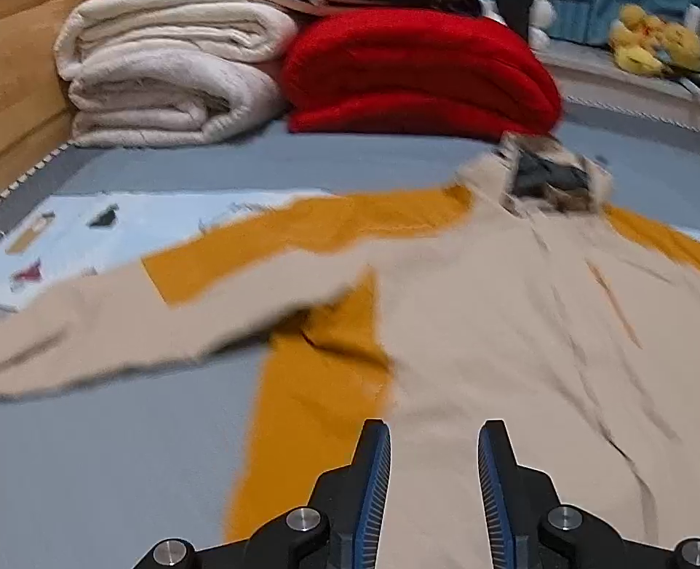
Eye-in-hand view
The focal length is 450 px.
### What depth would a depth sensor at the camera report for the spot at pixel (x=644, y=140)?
Approximately 97.7 cm.

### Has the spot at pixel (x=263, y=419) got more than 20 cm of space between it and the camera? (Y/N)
Y

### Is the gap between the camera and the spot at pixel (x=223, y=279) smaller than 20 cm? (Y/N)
N

